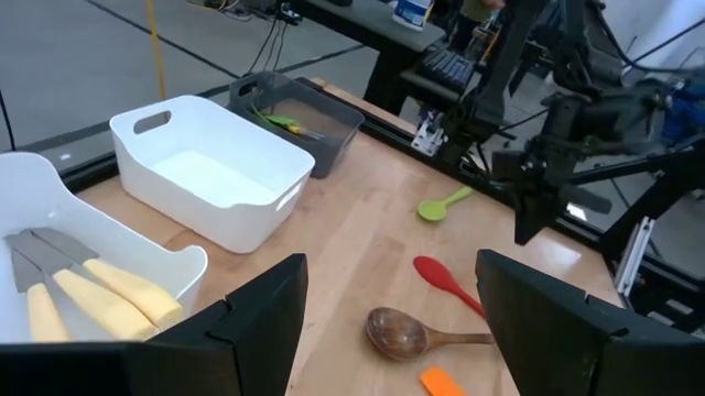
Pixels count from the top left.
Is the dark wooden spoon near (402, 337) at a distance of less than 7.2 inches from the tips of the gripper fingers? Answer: no
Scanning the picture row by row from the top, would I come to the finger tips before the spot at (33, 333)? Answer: Yes.
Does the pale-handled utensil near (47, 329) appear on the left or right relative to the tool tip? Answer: Looks like left.
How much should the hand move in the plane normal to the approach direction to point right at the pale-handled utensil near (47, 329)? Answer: Move 199 millimeters left and 93 millimeters down.
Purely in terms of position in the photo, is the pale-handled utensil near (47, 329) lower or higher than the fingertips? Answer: The pale-handled utensil near (47, 329) is lower in the photo.
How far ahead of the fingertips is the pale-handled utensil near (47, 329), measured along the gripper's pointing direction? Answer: Approximately 79 millimeters.
